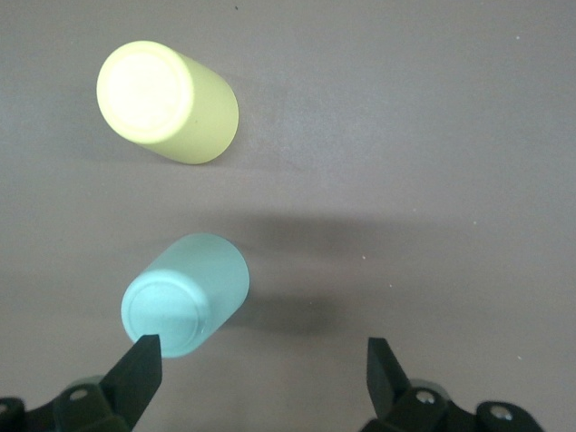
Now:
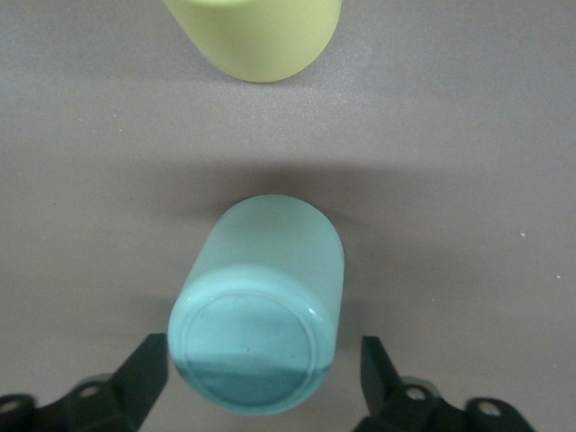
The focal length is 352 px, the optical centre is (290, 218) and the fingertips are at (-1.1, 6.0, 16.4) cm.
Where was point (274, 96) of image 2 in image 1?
[200, 172]
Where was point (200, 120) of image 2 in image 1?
[155, 186]
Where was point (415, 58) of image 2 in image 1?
[286, 149]
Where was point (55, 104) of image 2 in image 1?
[66, 177]
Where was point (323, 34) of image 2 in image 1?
[228, 137]
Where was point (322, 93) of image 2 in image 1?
[230, 169]
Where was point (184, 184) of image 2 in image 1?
[145, 226]
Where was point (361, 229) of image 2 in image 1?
[259, 254]
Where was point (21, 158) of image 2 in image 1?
[42, 210]
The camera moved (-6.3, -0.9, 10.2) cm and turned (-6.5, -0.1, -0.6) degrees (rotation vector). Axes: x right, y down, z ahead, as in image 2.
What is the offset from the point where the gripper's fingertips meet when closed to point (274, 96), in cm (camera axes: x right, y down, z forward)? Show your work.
Same point in image 1: (200, 172)
Lens distortion: small
With the camera's turn undone = (200, 172) rotated by (6.5, 0.1, 0.6) degrees = (199, 130)
Parallax in x = 199 - 274 = -75 px
Pixels from centre = 199 - 290 = -91 px
Depth = (focal length * move right - pixels from centre * move ahead) / parallax = (352 * (-6.3) - (-91) * 10.2) / (-75) = (-2217.6 - (-928.2)) / (-75) = -1289.4 / (-75) = 17.2 cm
Right of the camera = (x - centre x) * depth / focal length = (274 - 290) * 17.2 / 352 = -0.8 cm
Down from the camera = (y - centre y) * depth / focal length = (96 - 218) * 17.2 / 352 = -6.0 cm
From the fingertips = (right, down, depth) - fingertips = (-0.8, -6.0, 17.2) - (-1.1, 6.0, 16.4) = (0.3, -12.0, 0.8) cm
Between the fingers? no
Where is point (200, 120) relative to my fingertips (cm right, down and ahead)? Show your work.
Same point in image 1: (155, 186)
Lens distortion: small
With the camera's turn undone = (155, 186) rotated by (6.5, 0.1, 0.6) degrees = (154, 144)
Parallax in x = 154 - 200 = -46 px
Pixels from centre = 154 - 290 = -136 px
Depth = (focal length * move right - pixels from centre * move ahead) / parallax = (352 * (-6.3) - (-136) * 10.2) / (-46) = (-2217.6 - (-1387.2)) / (-46) = -830.4 / (-46) = 18.1 cm
Right of the camera = (x - centre x) * depth / focal length = (200 - 290) * 18.1 / 352 = -4.6 cm
Down from the camera = (y - centre y) * depth / focal length = (120 - 218) * 18.1 / 352 = -5.0 cm
From the fingertips = (right, down, depth) - fingertips = (-4.6, -5.0, 18.1) - (-1.1, 6.0, 16.4) = (-3.5, -11.0, 1.7) cm
Between the fingers? no
